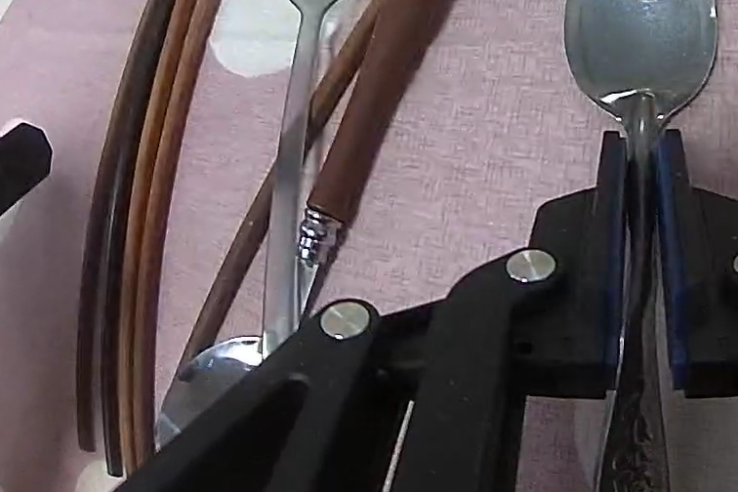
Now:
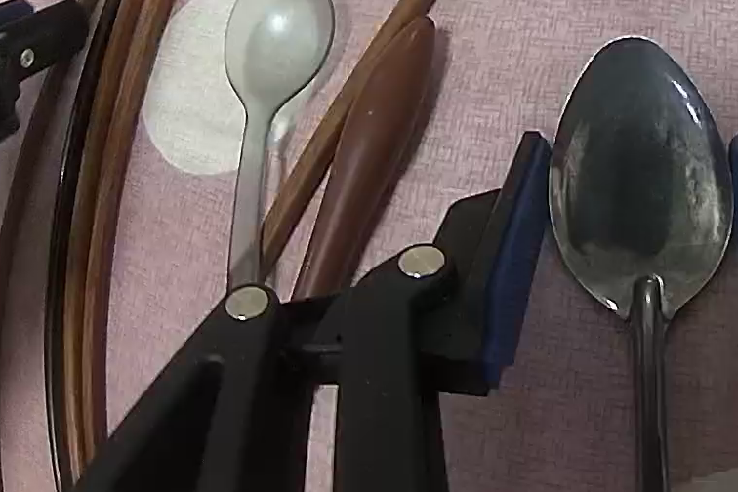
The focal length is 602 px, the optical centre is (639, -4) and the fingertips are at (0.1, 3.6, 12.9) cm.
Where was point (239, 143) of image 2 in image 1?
[294, 42]
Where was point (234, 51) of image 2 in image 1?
out of view
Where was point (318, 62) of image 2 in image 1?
out of view
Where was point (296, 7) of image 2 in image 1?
out of view
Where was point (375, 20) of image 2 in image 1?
out of view
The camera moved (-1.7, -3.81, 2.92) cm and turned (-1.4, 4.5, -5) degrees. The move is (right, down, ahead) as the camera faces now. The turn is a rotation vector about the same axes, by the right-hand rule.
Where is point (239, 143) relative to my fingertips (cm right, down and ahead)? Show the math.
Same point in image 1: (294, 42)
Lens distortion: too large to triangulate
Depth by eye ≈ 13.1 cm
Right of the camera ≈ -10.7 cm
Down from the camera ≈ 3.9 cm
From the fingertips = (right, down, depth) − fingertips = (-10.7, 3.9, 13.1) − (0.1, 3.6, 12.9) = (-10.8, 0.3, 0.2) cm
Would closing now pinch that exact spot? no
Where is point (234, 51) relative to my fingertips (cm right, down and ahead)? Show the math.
Same point in image 1: out of view, so can't triangulate
Depth by eye ≈ 14.2 cm
Right of the camera ≈ -11.5 cm
Down from the camera ≈ 1.5 cm
From the fingertips = (right, down, depth) − fingertips = (-11.5, 1.5, 14.2) − (0.1, 3.6, 12.9) = (-11.6, -2.1, 1.3) cm
Would closing now pinch that exact spot? no
